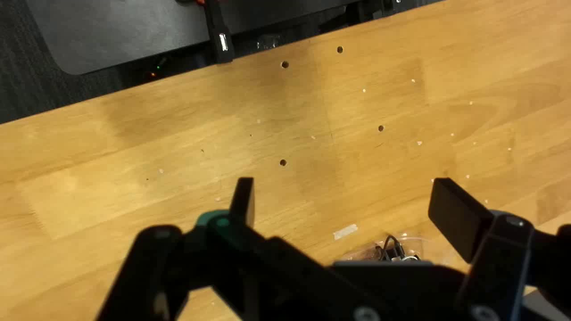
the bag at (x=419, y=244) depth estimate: 56 cm
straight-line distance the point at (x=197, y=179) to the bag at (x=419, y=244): 39 cm
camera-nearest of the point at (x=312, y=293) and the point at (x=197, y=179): the point at (x=312, y=293)
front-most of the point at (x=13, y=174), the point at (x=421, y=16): the point at (x=13, y=174)
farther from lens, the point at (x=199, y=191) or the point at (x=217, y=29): the point at (x=199, y=191)
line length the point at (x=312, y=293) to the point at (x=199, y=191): 39 cm
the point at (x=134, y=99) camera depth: 41 cm
